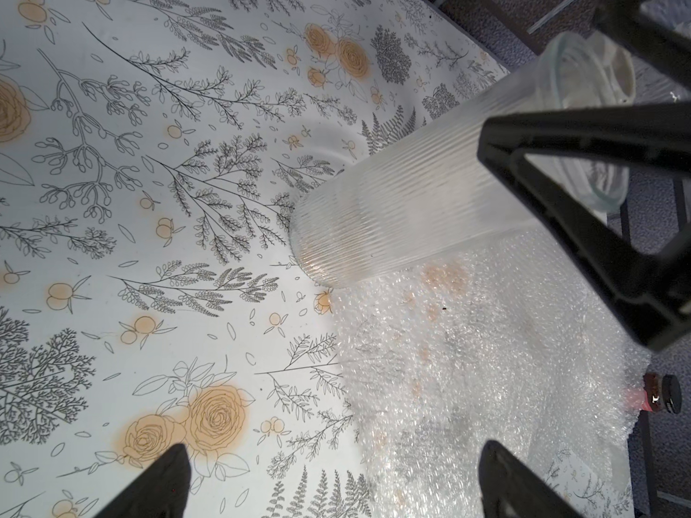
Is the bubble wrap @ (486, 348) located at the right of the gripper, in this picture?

Yes.

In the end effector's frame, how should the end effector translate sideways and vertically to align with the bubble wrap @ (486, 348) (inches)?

7.6 in to the right, then 6.3 in down.

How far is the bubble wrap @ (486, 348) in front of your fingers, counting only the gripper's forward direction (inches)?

9.8 in.

